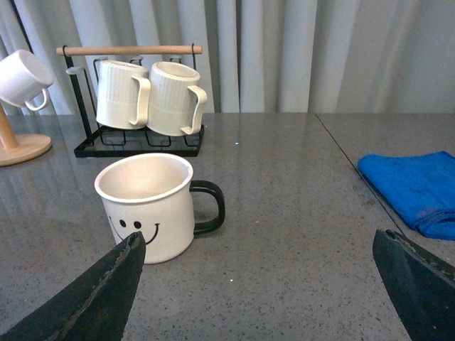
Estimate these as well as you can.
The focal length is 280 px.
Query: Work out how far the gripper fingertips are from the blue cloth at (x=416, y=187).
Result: ~0.367m.
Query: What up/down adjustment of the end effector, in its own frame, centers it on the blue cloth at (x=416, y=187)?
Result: Down: 0.134m.
